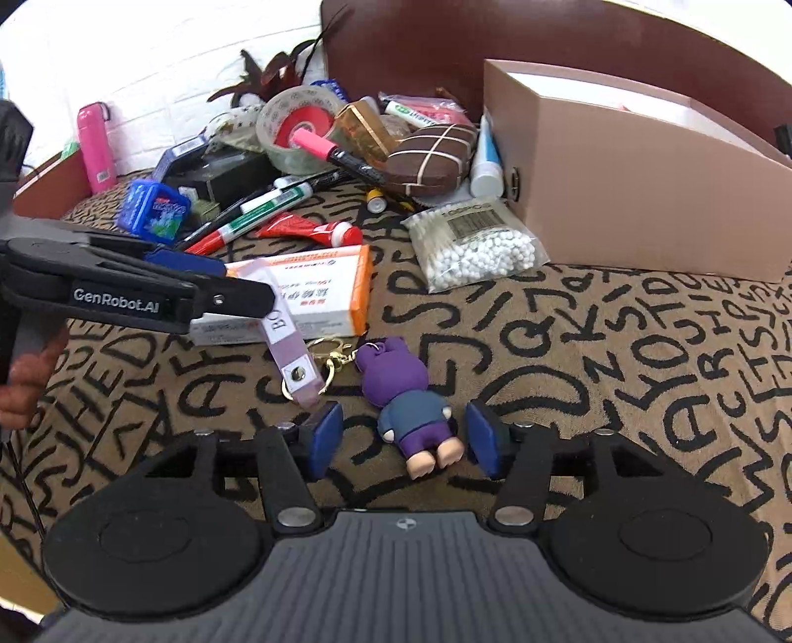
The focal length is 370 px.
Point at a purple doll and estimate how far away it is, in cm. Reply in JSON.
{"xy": [414, 416], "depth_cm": 14.0}
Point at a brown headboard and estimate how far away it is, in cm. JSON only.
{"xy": [386, 45], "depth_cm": 40.5}
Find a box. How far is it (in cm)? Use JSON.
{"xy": [622, 172], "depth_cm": 18.7}
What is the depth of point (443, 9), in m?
0.36
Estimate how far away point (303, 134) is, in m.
0.29
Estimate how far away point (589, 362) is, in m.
0.18
